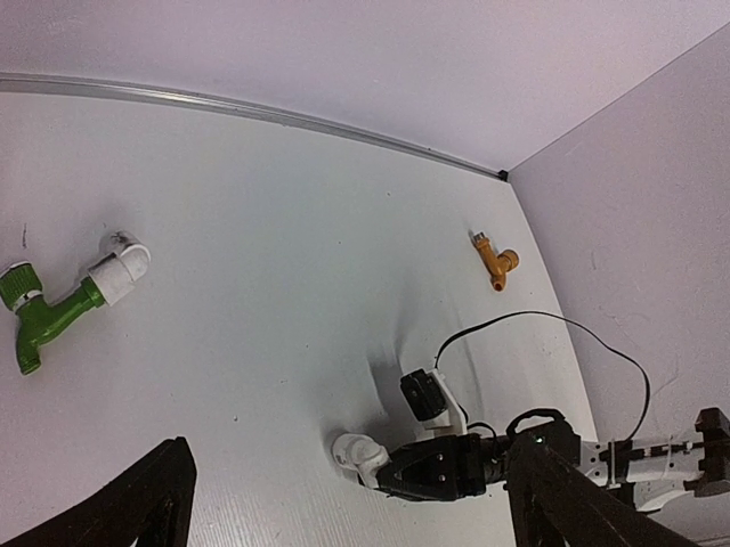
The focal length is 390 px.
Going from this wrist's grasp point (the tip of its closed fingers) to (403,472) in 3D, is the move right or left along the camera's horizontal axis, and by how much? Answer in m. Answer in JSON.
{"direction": "right", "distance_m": 0.046}

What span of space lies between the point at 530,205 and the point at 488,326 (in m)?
0.45

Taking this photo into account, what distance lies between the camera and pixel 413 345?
0.49 metres

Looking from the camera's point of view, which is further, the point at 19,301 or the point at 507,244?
the point at 507,244

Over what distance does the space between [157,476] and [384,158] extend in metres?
0.60

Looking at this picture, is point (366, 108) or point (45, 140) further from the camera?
point (366, 108)

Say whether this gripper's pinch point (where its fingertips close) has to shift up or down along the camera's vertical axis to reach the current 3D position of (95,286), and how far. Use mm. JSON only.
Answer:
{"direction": "up", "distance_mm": 36}

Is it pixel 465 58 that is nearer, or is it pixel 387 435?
pixel 387 435

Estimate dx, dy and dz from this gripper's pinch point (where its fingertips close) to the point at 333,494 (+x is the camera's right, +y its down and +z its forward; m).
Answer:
(-0.022, 0.177, 0.251)

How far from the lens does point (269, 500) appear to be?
12.09 inches

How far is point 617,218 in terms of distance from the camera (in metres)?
0.73

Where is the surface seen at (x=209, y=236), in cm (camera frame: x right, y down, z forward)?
(-15.3, -3.1, 38.5)

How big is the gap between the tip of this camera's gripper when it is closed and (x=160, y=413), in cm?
26.6

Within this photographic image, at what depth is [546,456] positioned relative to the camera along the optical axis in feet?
0.26

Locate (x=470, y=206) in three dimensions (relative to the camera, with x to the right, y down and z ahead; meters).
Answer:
(0.224, -0.117, 0.731)

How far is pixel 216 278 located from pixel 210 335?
0.06m

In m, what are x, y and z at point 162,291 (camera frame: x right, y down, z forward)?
(-0.181, 0.023, 0.333)

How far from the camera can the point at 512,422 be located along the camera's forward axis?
49.9 cm

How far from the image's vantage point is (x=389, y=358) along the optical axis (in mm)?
459

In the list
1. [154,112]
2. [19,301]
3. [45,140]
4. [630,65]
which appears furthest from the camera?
[630,65]

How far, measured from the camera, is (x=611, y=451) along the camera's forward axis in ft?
1.15

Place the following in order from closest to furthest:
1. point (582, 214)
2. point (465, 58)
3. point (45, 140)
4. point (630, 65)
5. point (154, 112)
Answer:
point (45, 140) → point (154, 112) → point (465, 58) → point (630, 65) → point (582, 214)

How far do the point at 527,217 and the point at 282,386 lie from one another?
787 mm

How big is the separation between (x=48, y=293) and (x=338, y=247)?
0.33 metres

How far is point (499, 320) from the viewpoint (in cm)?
63.2

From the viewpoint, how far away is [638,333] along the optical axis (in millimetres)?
688

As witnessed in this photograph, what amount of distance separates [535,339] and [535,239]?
0.31m
